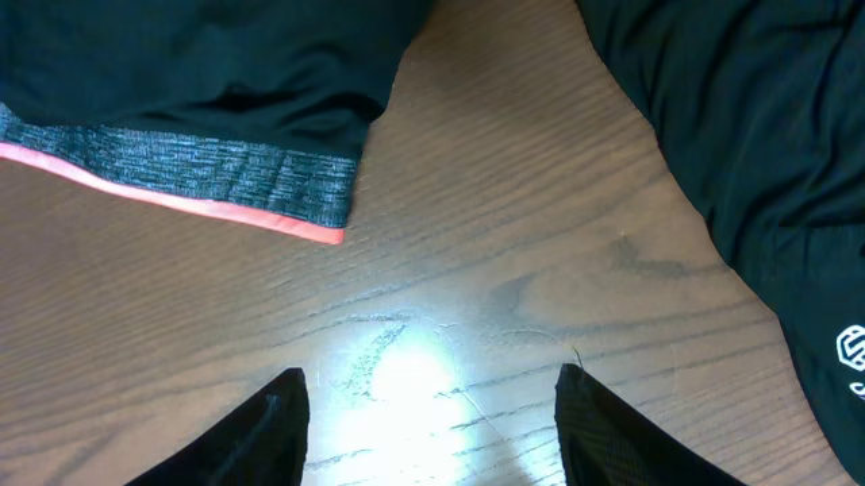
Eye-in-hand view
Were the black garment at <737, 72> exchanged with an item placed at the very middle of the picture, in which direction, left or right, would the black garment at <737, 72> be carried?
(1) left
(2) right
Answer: (1) left
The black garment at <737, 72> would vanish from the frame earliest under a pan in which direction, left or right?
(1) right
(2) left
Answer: (2) left
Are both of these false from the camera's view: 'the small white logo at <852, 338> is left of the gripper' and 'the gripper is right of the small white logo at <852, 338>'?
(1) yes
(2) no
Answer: (1) yes
